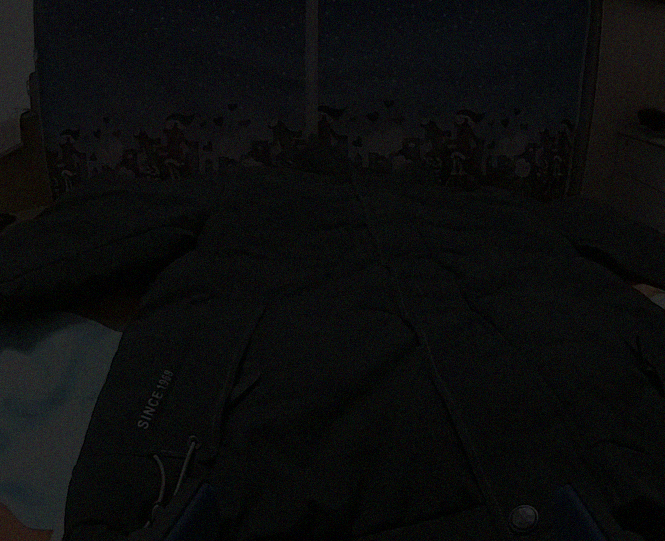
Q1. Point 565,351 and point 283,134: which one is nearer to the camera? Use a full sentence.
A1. Measured from the camera, the closer of point 565,351 and point 283,134 is point 565,351.

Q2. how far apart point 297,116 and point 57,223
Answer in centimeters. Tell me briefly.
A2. Straight-line distance, point 297,116 to point 57,223: 74.0 cm.

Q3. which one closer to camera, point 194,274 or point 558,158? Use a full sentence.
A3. Looking at point 194,274 and point 558,158, the camera sits closer to point 194,274.

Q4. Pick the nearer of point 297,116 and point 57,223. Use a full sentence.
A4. For point 297,116 versus point 57,223, closer to the camera is point 57,223.

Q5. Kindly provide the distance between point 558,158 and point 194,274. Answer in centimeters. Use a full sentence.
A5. Taking depth into account, point 558,158 and point 194,274 are 119.2 cm apart.

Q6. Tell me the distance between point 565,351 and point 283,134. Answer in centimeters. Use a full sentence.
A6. A string stretched from point 565,351 to point 283,134 would measure 95.4 cm.

